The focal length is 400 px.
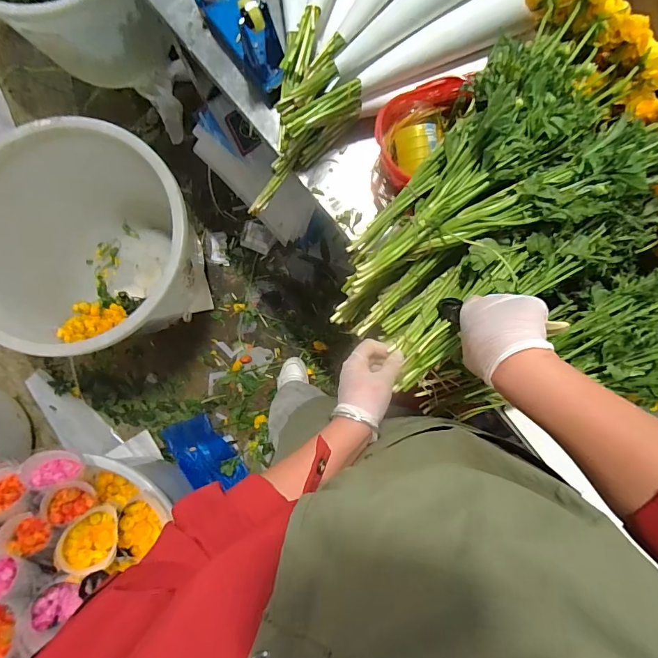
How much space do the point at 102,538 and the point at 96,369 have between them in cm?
64.2

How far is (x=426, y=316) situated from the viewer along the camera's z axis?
52.5 cm

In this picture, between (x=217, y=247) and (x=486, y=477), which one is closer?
(x=486, y=477)

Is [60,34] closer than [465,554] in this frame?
No

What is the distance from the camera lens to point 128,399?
139.0 centimetres

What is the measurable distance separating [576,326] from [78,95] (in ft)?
6.12

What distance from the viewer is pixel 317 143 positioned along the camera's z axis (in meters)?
0.62

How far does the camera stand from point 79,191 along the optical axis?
127.0 centimetres

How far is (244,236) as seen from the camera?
1.41 m

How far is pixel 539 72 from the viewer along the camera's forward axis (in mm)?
445

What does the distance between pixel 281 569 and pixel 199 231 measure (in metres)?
1.37

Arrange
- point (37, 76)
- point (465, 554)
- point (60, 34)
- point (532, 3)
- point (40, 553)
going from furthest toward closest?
point (37, 76)
point (60, 34)
point (40, 553)
point (532, 3)
point (465, 554)

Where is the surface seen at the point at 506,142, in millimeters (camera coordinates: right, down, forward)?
(212, -223, 463)

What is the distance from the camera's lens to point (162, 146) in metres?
1.44

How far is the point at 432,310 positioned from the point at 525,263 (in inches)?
5.05

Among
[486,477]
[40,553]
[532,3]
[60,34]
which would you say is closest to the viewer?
[486,477]

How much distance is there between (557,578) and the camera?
0.18 metres

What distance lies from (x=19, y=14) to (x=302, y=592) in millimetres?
1635

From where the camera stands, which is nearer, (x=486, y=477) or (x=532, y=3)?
(x=486, y=477)

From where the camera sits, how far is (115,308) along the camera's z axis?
974 millimetres

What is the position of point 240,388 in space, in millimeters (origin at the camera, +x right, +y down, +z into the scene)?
(-297, 199, 1366)

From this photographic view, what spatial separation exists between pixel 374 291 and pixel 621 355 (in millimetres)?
332

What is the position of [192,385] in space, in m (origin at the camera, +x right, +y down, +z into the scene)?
(-0.465, 0.189, 1.381)
